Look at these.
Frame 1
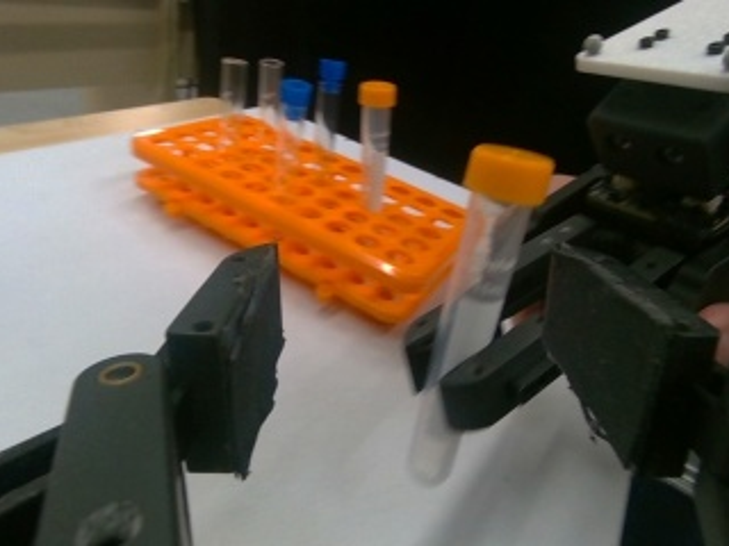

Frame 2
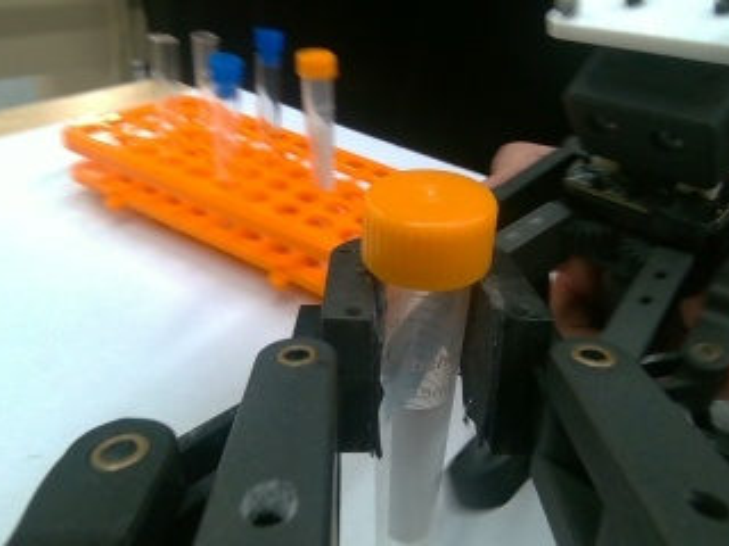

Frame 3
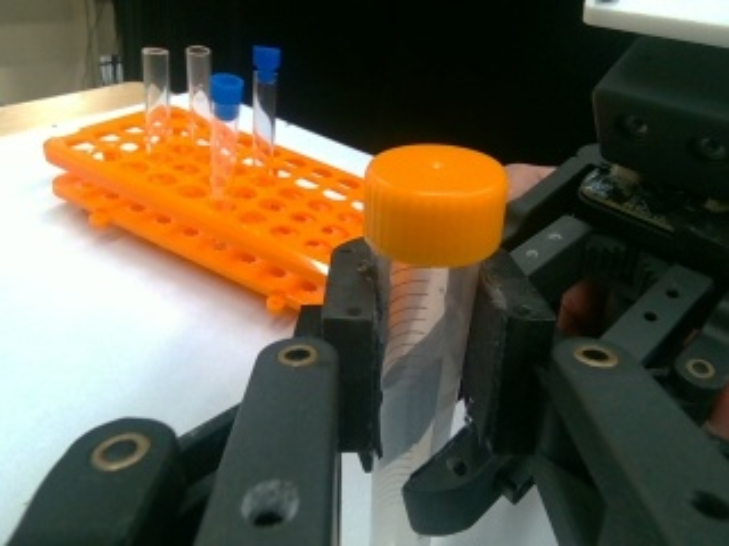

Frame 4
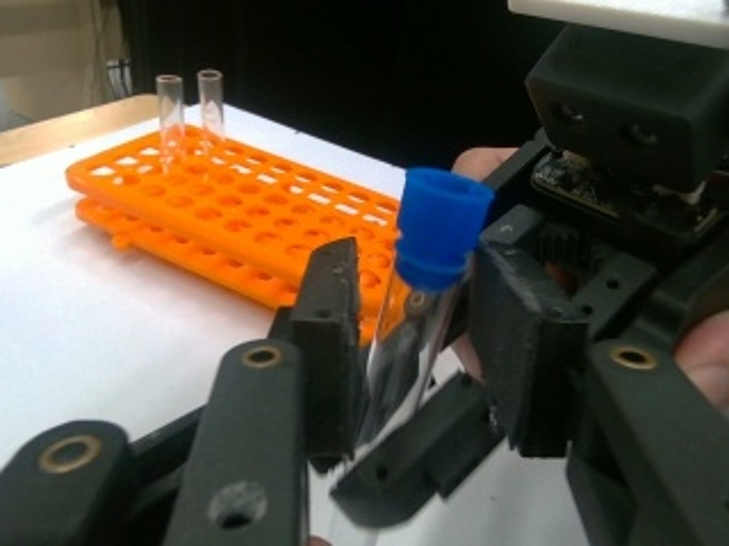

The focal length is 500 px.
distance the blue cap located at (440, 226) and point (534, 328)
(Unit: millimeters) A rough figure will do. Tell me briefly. Roughly 24 mm in a straight line.
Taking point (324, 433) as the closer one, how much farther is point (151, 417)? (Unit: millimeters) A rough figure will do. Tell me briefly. About 170 mm.
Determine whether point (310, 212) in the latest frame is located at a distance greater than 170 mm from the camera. yep
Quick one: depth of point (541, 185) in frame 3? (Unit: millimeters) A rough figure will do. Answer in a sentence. It's 157 mm away.
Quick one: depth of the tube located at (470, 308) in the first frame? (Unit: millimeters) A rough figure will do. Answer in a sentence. It's about 142 mm away.
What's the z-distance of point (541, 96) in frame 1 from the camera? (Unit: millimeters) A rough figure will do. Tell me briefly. Depth: 1012 mm.
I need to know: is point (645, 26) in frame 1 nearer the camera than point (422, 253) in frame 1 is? yep
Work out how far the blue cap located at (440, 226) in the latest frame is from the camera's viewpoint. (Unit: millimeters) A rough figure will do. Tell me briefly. Roughly 85 mm.
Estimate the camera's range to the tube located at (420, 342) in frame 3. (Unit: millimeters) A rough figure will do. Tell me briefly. 84 mm, roughly.
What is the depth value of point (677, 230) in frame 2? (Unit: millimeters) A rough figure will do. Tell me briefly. 141 mm.
